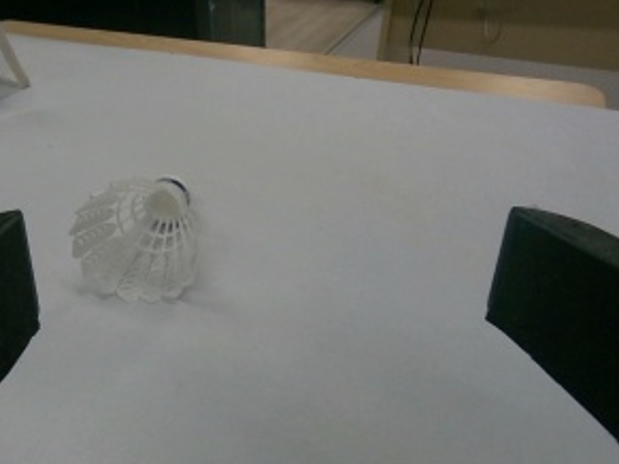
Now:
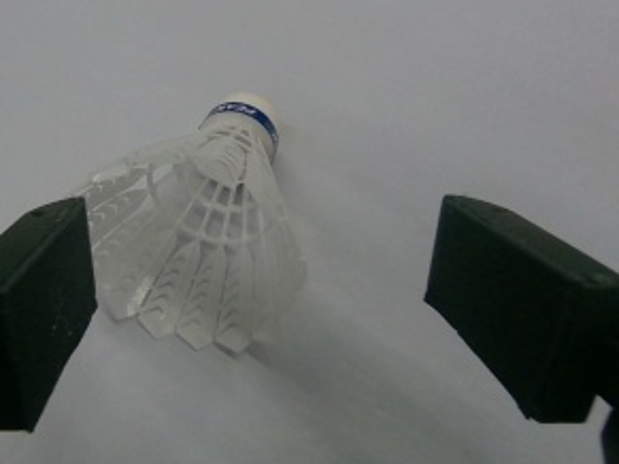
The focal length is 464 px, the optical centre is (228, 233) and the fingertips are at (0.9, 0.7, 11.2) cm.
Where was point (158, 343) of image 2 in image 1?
[129, 305]
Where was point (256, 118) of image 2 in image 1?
[177, 188]
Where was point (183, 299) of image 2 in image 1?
[143, 282]
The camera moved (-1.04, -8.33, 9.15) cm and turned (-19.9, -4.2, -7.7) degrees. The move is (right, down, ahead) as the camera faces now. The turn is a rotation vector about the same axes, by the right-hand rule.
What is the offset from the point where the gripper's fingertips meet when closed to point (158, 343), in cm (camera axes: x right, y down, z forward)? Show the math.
In image 1: (129, 305)
Lens distortion: small
Corrected for the turn = (129, 305) rotated by (19.9, 4.2, 7.7) degrees = (166, 131)
Shift in y = 131 - 343 = -212 px
Pixels from centre = 131 - 233 = -102 px
Depth = (focal length · move down - pixels from centre · move ahead) / shift = (464 · (-8.33) - (-102) · 9.15) / (-212) = (-3865.12 - (-933.3)) / (-212) = -2931.82 / (-212) = 13.8 cm
Right of the camera = (x - centre x) · depth / focal length = (158 - 228) · 13.8 / 464 = -2.1 cm
Down from the camera = (y - centre y) · depth / focal length = (343 - 233) · 13.8 / 464 = 3.3 cm
Offset = (right, down, depth) - fingertips = (-2.1, 3.3, 13.8) - (0.9, 0.7, 11.2) = (-3.0, 2.6, 2.6) cm
Between the fingers? no
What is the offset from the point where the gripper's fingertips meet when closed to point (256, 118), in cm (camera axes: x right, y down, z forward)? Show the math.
In image 1: (177, 188)
Lens distortion: small
Corrected for the turn = (177, 188) rotated by (19.9, 4.2, 7.7) degrees = (227, 8)
Shift in y = 8 - 118 = -110 px
Pixels from centre = 8 - 233 = -225 px
Depth = (focal length · move down - pixels from centre · move ahead) / shift = (464 · (-8.33) - (-225) · 9.15) / (-110) = (-3865.12 - (-2058.75)) / (-110) = -1806.37 / (-110) = 16.4 cm
Right of the camera = (x - centre x) · depth / focal length = (256 - 228) · 16.4 / 464 = 1.0 cm
Down from the camera = (y - centre y) · depth / focal length = (118 - 233) · 16.4 / 464 = -4.1 cm
Offset = (right, down, depth) - fingertips = (1.0, -4.1, 16.4) - (0.9, 0.7, 11.2) = (0.1, -4.8, 5.2) cm
Between the fingers? no
